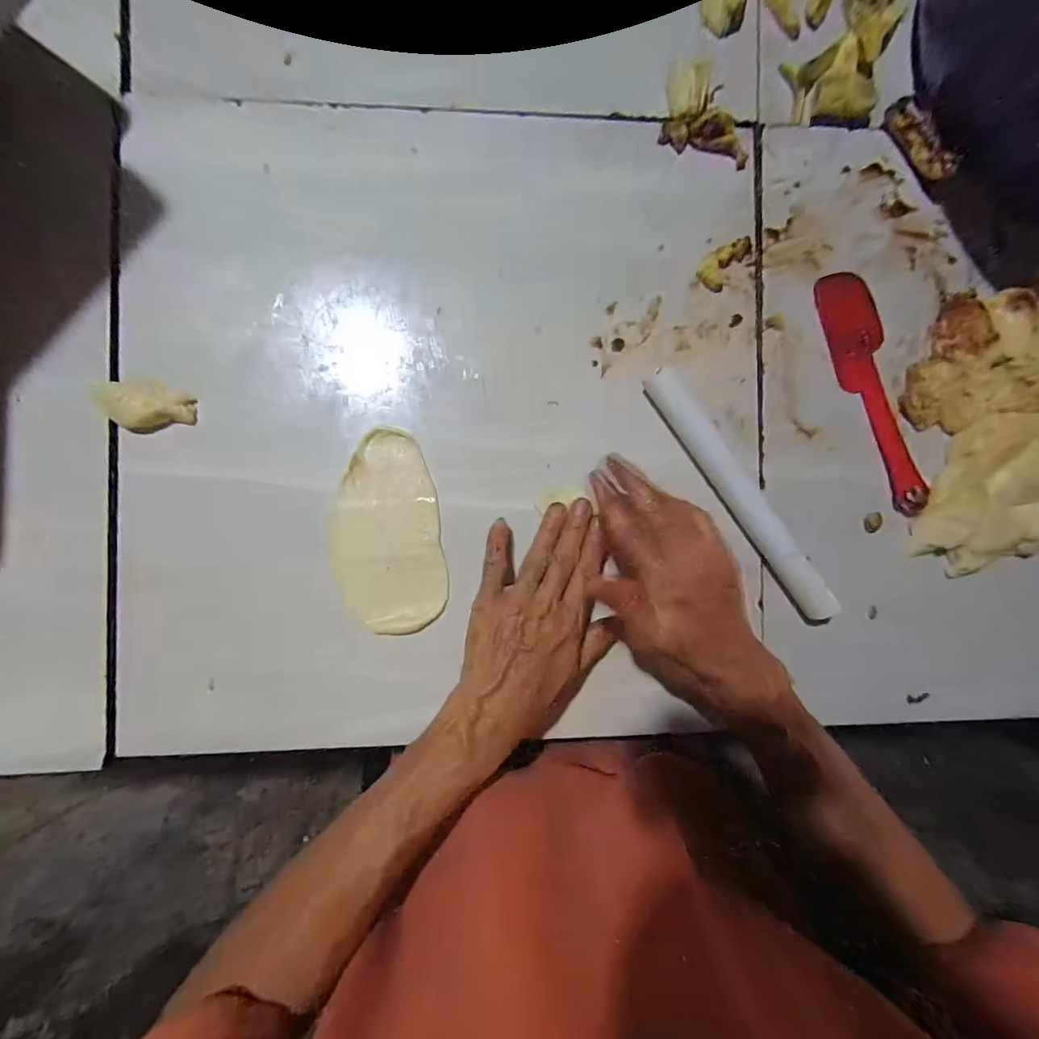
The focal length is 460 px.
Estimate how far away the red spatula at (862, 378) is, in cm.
38.1
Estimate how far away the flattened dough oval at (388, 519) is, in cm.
35.4
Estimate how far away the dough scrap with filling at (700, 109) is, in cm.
36.8
